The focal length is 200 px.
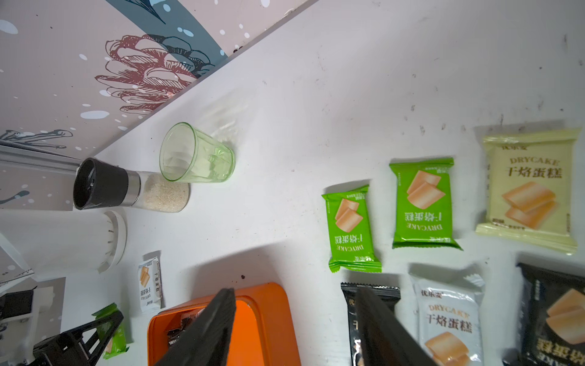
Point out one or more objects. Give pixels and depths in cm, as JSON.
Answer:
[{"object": "storage box", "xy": [272, 316], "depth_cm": 21.5}]

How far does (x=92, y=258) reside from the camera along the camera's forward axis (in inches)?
14.95

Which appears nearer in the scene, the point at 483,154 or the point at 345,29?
the point at 483,154

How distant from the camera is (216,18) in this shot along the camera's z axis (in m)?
0.336

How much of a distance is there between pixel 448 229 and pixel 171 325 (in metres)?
0.352

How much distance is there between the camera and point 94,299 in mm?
445

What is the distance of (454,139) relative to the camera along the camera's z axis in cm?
19.8

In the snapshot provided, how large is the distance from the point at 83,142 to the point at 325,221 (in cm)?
68.6

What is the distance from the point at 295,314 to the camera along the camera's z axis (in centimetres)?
24.1

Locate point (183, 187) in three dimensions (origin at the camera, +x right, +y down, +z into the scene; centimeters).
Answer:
(-18.3, 0.9, 34.6)

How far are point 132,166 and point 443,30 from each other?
0.580 metres

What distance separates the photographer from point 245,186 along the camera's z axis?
0.304 meters

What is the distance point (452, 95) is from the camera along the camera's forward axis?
20.4cm

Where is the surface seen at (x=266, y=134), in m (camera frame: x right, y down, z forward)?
(-0.038, -0.063, 0.301)

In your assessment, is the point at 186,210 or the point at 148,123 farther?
the point at 148,123

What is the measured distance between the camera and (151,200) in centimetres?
31.0

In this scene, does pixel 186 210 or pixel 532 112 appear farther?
pixel 186 210

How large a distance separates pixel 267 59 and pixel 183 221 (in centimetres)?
28.7
